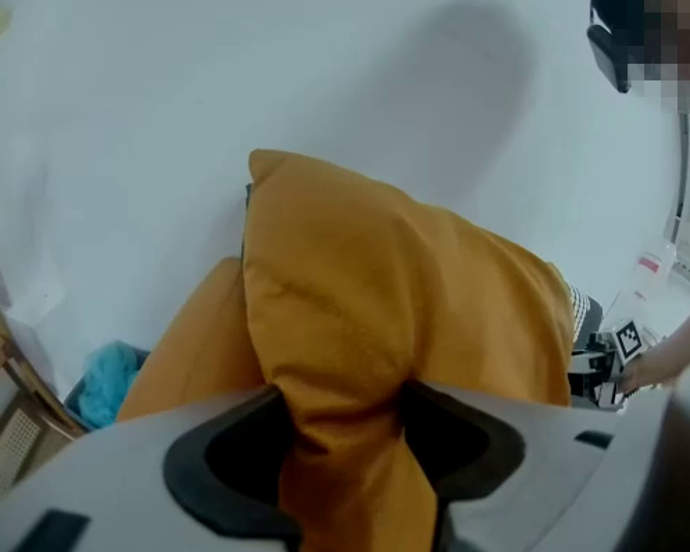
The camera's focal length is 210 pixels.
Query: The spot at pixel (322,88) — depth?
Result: roughly 18.8 cm
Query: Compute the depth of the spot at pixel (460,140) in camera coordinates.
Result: roughly 24.1 cm
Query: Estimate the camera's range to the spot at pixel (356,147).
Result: roughly 22.6 cm
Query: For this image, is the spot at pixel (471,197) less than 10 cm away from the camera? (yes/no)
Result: no
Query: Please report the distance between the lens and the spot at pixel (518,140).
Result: roughly 25.3 cm
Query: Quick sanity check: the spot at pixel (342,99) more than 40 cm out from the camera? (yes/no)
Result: no
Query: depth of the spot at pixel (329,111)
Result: roughly 20.2 cm
